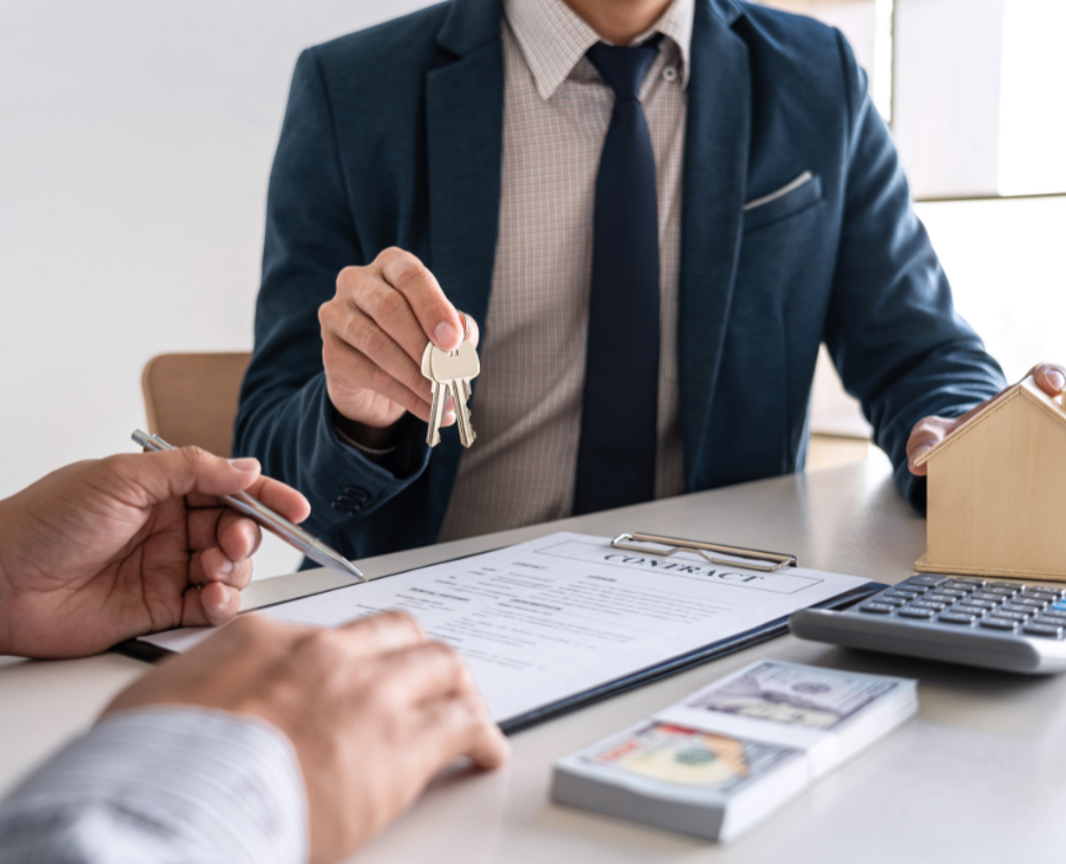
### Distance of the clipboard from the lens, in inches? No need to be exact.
25 inches from the camera.

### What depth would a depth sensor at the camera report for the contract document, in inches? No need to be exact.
Depth: 28 inches.

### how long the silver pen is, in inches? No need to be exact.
It measures roughly 5 inches.

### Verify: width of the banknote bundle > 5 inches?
no

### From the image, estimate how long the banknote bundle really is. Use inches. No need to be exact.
I'd guess 6 inches.

